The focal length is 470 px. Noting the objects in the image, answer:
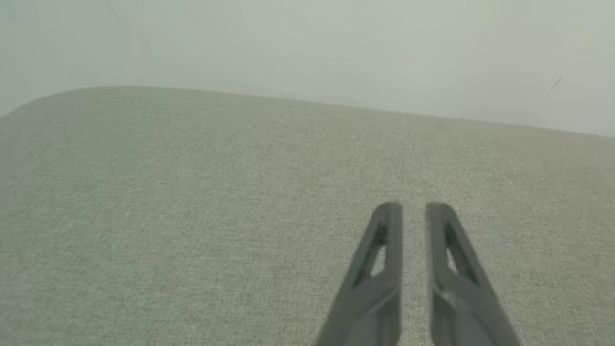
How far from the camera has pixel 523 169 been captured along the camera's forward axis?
0.35 m

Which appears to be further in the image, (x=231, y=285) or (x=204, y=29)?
(x=204, y=29)

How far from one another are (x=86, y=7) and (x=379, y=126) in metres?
0.45

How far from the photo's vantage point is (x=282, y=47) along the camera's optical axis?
640 millimetres

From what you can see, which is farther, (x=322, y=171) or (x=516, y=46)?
(x=516, y=46)

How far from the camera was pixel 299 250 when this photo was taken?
10.54 inches

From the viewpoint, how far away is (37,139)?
39.8cm

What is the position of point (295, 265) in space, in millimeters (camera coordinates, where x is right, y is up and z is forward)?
(-6, -51, 259)

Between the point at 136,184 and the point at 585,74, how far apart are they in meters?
0.58

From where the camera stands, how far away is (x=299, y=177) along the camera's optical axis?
0.33 meters

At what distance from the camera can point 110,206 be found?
0.31m

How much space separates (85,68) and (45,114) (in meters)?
0.27

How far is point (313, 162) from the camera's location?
352mm

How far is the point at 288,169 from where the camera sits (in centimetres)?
34.2

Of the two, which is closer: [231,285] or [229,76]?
[231,285]

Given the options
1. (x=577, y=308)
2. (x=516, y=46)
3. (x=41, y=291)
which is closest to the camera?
(x=577, y=308)

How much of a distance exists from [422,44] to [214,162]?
0.38 metres

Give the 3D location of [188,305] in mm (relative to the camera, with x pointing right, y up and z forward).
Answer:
(-58, -66, 239)

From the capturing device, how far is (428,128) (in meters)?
0.42

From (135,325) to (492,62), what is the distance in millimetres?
549

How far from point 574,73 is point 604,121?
3.67 inches

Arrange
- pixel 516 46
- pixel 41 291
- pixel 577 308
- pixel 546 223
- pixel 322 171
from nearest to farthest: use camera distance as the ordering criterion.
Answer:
pixel 577 308 < pixel 41 291 < pixel 546 223 < pixel 322 171 < pixel 516 46

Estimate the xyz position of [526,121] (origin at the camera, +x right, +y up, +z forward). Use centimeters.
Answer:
(31.9, 7.7, 63.7)
